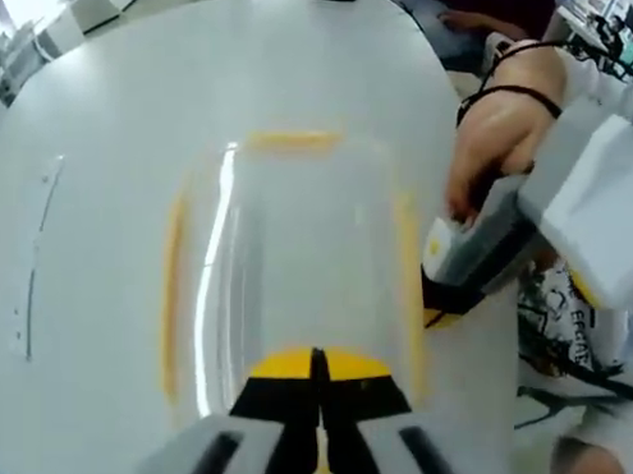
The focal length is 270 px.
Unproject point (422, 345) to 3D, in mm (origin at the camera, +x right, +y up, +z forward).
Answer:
(86, -89, 194)

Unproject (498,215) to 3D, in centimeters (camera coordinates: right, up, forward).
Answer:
(7.9, 0.9, 9.8)

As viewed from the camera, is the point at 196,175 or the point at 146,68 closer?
the point at 196,175

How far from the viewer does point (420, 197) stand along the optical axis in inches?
9.26

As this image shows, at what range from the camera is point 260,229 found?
0.222 m

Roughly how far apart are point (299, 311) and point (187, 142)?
0.206 meters

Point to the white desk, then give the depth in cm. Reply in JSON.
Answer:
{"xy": [92, 137], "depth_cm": 25.7}

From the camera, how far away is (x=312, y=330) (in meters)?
0.198

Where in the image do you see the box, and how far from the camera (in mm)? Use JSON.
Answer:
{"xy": [290, 265], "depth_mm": 214}

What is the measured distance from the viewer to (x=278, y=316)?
0.658 ft

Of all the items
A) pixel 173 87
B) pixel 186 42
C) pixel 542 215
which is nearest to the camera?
pixel 542 215

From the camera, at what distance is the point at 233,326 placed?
7.75 inches

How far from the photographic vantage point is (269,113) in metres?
0.263

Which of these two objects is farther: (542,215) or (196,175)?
(196,175)

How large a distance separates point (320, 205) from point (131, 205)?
0.632ft

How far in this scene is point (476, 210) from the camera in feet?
0.408

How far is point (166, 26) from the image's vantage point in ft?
1.149

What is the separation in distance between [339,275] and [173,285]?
0.141 meters

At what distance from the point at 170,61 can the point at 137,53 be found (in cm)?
12.4
